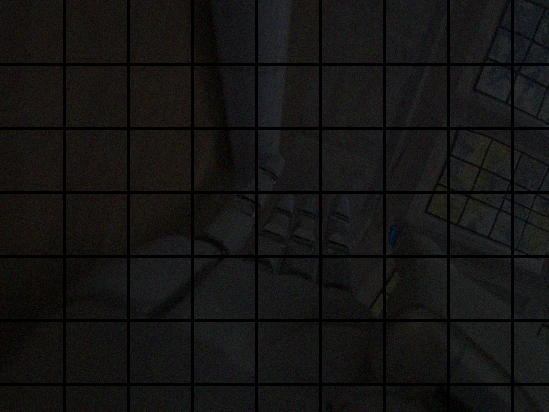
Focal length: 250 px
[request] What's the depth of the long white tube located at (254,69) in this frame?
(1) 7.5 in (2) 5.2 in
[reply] (2) 5.2 in
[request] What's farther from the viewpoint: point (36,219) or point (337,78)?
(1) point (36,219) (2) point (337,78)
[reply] (2) point (337,78)
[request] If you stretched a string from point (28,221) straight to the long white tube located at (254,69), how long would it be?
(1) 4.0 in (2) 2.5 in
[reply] (1) 4.0 in
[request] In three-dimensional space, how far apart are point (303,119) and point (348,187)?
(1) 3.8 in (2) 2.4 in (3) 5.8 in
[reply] (3) 5.8 in
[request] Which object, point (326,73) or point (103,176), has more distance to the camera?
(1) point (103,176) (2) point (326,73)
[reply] (2) point (326,73)
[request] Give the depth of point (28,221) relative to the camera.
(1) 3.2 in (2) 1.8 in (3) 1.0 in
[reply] (1) 3.2 in
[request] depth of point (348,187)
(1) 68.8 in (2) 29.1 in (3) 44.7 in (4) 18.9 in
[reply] (4) 18.9 in
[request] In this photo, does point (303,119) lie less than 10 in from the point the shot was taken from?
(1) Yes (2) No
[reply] (2) No
